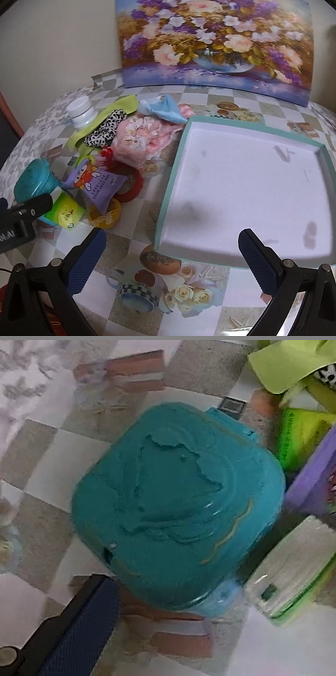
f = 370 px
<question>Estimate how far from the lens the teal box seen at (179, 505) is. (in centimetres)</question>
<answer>14.6 centimetres</answer>
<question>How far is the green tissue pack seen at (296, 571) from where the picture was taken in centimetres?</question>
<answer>14.7 centimetres</answer>
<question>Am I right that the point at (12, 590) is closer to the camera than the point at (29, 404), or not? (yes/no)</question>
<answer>yes</answer>
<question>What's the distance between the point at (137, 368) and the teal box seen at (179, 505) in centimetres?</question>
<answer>20.5 centimetres</answer>
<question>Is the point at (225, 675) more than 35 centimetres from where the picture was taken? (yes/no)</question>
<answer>no</answer>
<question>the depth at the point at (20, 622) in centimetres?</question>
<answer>25.0 centimetres</answer>
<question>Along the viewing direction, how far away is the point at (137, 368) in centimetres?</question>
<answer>30.9 centimetres</answer>
